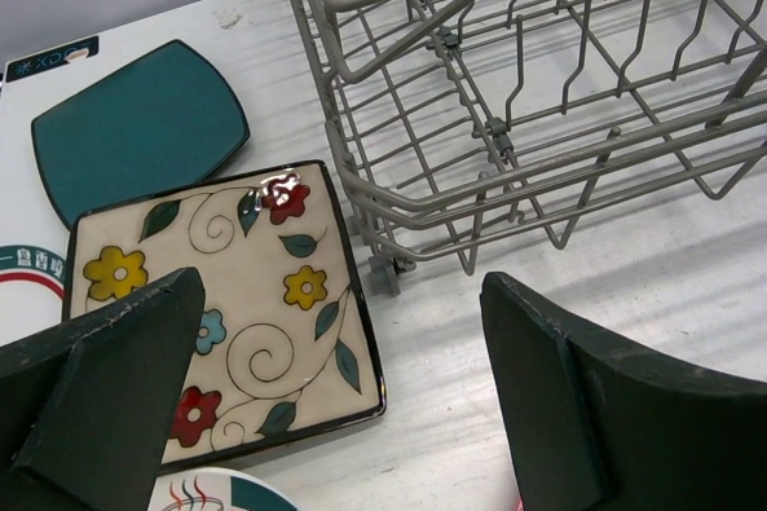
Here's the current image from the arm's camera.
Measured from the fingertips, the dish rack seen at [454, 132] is 30.4 centimetres away.
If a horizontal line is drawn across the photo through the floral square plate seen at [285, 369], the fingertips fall above it.
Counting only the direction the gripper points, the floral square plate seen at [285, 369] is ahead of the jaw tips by 5.9 centimetres.
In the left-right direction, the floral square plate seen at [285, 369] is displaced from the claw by 4.4 centimetres to the left.
